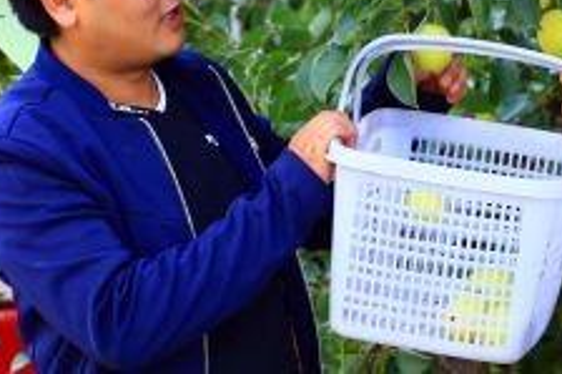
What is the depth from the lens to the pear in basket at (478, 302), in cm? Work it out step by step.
Opposite edges: (487, 268), (487, 346)
Real size parallel to the image plane ≈ 8.0 cm
Size in pixels = 346 - 268 = 78 px
Focal length ≈ 2120 px
Distance from the camera = focal length · real size / size in pixels = 2120 · 8.0 / 78 = 217.4 cm
